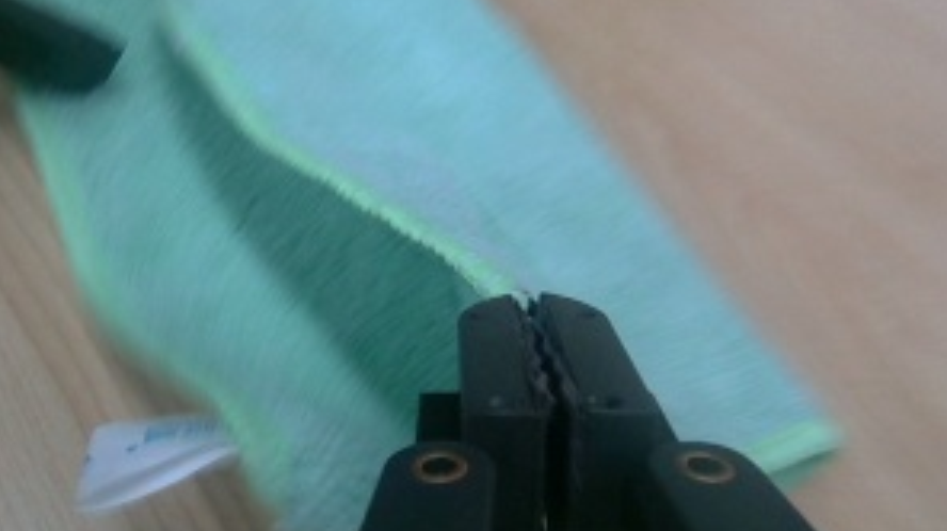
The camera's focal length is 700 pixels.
Which way, up or down in the image, would the green cloth near [350, 129] have to slide to end up at the small white tag near [148, 452]?
down
Which way must the green cloth near [350, 129] move to reach the small white tag near [148, 452], left or right?
left
